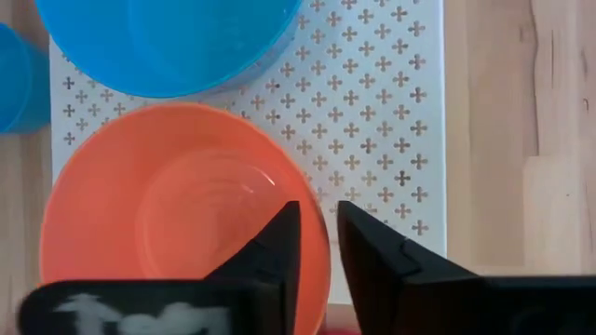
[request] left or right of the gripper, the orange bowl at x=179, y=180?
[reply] Left!
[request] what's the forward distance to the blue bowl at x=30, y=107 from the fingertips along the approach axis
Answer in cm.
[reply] It's 19.4 cm.
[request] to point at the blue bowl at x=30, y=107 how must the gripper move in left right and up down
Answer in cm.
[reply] I'd say 26.8 cm left and 0.7 cm up.
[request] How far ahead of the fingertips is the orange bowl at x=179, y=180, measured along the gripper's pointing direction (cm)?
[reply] About 4.0 cm, forward only.
